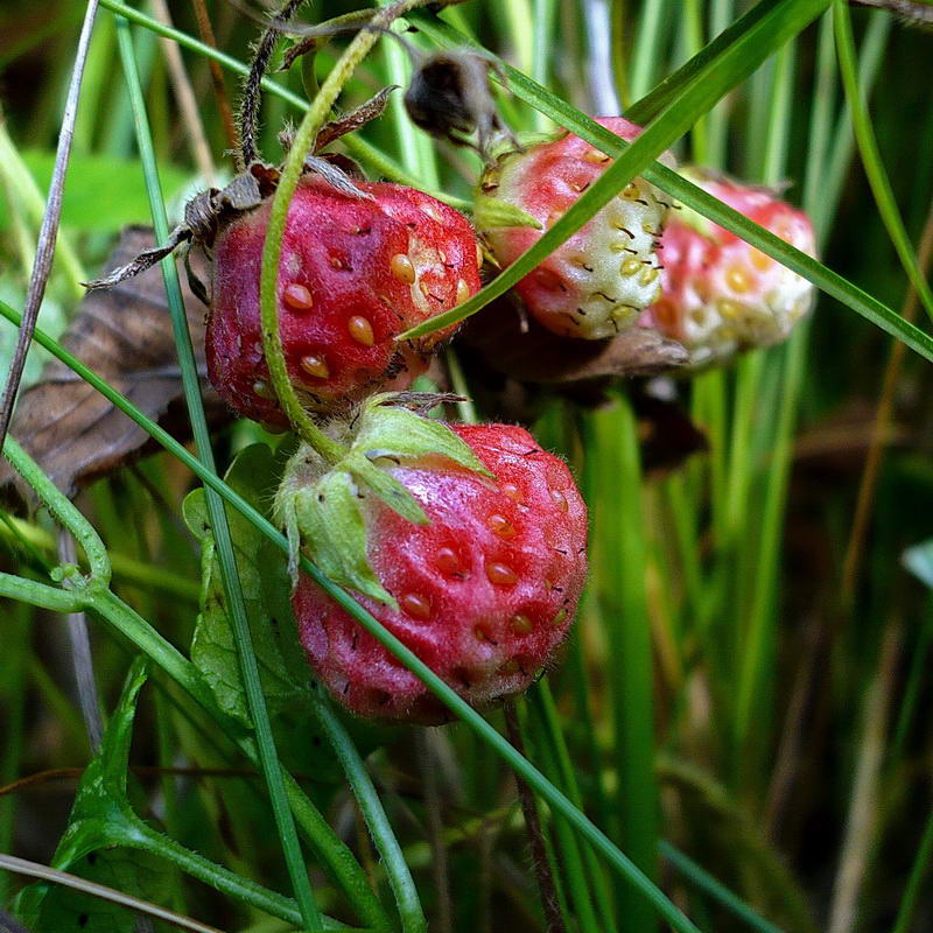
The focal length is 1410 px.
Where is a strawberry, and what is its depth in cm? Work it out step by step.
Position in the image: (443, 568)
Edges: (322, 680), (562, 463)
Size in pixels = √((562 − 322)² + (680 − 463)²) = 324 px
Physical size ≈ 1.4 cm
Distance = focal length × physical size / size in pixels = 1410 × 1.4 / 324 = 6.1 cm
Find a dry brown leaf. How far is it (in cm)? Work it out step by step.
Position in the image: (563, 353)
Edges: (461, 337), (682, 363)
Size in pixels = √((682 − 461)² + (363 − 337)²) = 223 px
Physical size ≈ 1.2 cm
Distance = focal length × physical size / size in pixels = 1410 × 1.2 / 223 = 7.6 cm
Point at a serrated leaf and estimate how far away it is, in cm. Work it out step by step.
Position in the image: (255, 596)
Edges: (239, 454), (248, 722)
Size in pixels = √((248 − 239)² + (722 − 454)²) = 268 px
Physical size ≈ 1.3 cm
Distance = focal length × physical size / size in pixels = 1410 × 1.3 / 268 = 6.8 cm
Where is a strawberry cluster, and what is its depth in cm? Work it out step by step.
Position in the image: (412, 469)
Edges: (307, 650), (616, 119)
Size in pixels = √((616 − 307)² + (650 − 119)²) = 614 px
Physical size ≈ 2.8 cm
Distance = focal length × physical size / size in pixels = 1410 × 2.8 / 614 = 6.4 cm
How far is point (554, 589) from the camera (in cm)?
6.3
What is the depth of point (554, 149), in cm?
7.0
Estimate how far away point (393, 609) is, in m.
0.061
